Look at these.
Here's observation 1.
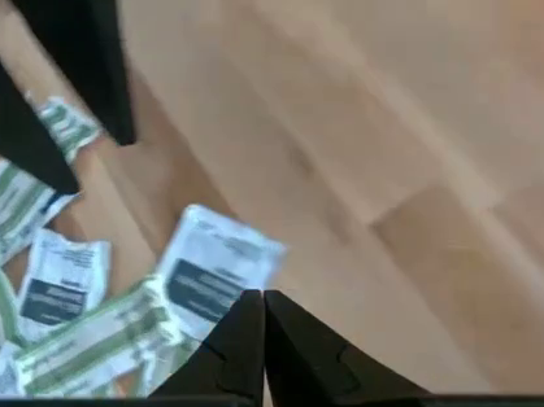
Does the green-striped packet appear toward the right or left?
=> left
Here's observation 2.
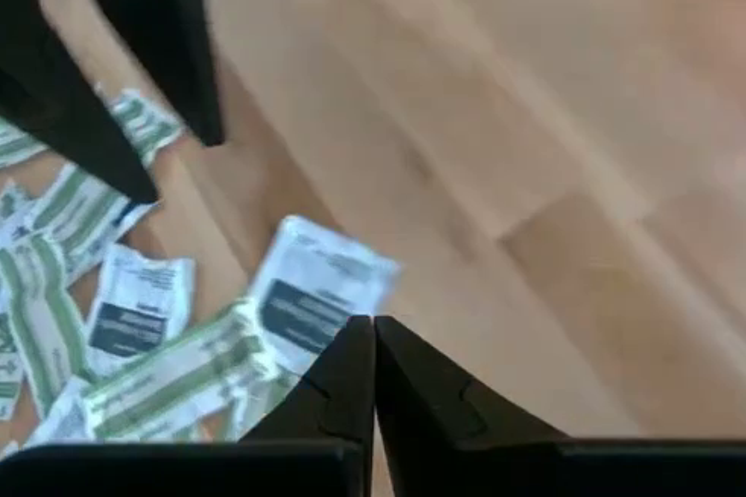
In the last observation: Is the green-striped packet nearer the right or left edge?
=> left
